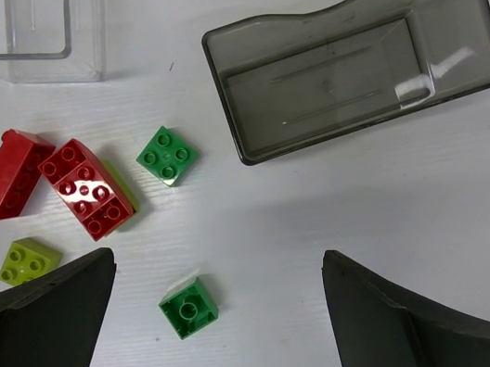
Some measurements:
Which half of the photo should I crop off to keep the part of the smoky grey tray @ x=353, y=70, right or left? left
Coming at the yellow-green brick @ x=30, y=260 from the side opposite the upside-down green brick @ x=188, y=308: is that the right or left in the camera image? left
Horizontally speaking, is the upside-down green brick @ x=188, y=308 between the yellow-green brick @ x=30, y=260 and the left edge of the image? no
